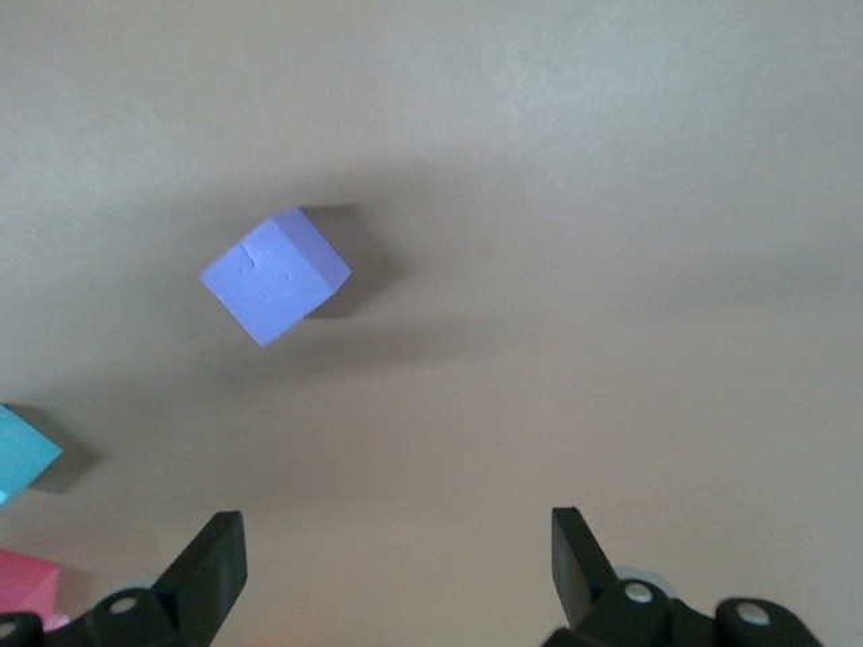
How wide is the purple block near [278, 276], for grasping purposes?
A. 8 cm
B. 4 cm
A
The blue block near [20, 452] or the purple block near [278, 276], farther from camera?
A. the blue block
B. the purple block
A
